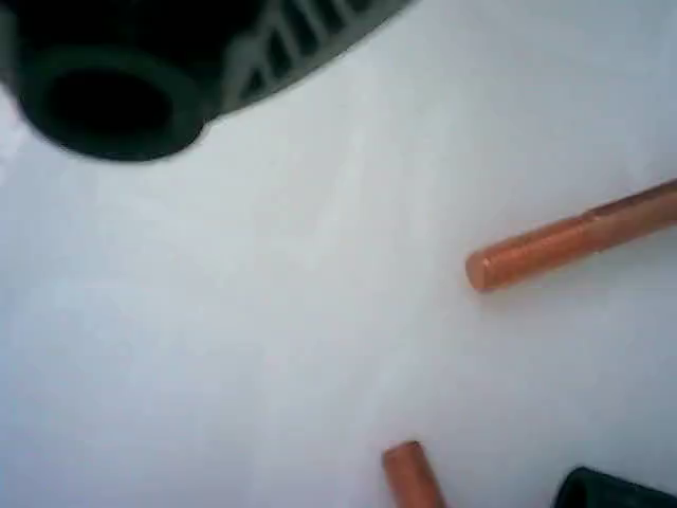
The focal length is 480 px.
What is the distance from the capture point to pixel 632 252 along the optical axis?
8.65 inches

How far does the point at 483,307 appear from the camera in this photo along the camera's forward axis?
22.9 cm

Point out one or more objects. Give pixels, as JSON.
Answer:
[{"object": "black sleeve", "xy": [105, 102]}]
